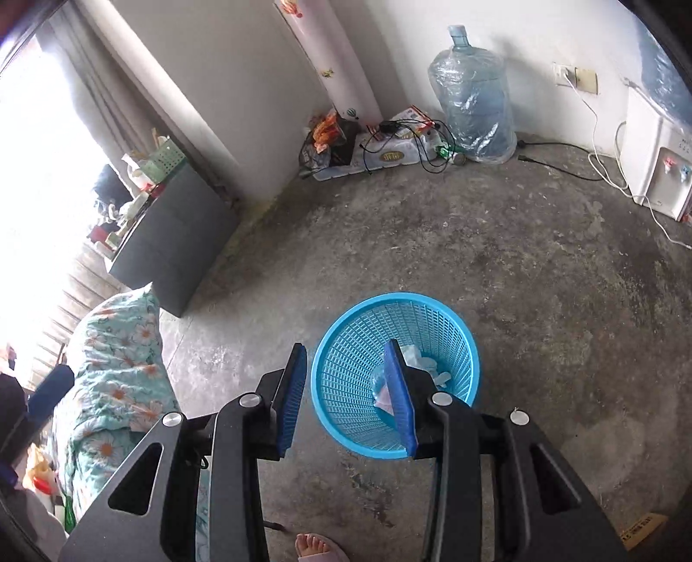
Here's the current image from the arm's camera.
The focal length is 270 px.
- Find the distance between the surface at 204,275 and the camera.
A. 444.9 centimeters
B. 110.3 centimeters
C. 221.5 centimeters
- B.
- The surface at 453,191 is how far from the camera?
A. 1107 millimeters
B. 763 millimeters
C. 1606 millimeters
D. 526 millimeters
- B.
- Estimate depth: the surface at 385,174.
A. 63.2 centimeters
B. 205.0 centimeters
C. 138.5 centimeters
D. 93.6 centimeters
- D.
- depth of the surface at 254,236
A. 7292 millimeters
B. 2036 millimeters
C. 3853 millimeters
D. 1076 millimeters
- D.
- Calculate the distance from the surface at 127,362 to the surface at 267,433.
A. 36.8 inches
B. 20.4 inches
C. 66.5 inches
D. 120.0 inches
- B.
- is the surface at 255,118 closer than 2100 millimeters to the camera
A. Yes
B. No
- A.
